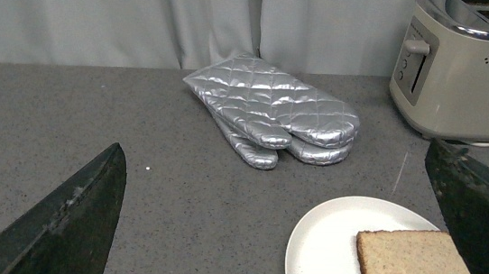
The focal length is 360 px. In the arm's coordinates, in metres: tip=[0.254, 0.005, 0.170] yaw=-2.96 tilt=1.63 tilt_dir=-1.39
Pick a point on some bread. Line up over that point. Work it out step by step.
Bread: at (414, 268)
Where the gripper would land: below the picture
Offset right in the picture ≈ 0.172 m
Offset up in the picture ≈ 0.151 m
Picture right, in the arm's axes = (cos(yaw), sin(yaw)) = (cos(-2.96), sin(-2.96)) = (-0.984, -0.181)
Picture up, in the arm's axes = (-sin(yaw), cos(yaw)) = (0.181, -0.984)
Move = offset right * picture right + offset up * picture up = 0.172 * (-0.984, -0.181) + 0.151 * (0.181, -0.984) = (-0.142, -0.180) m
New position = tip + move = (0.254, 0.005) + (-0.142, -0.180) = (0.112, -0.175) m
Length of the move = sqrt((-0.142)^2 + (-0.180)^2) = 0.229 m
Lined up before the move (within 0.02 m)? 0.229 >= 0.02, so no
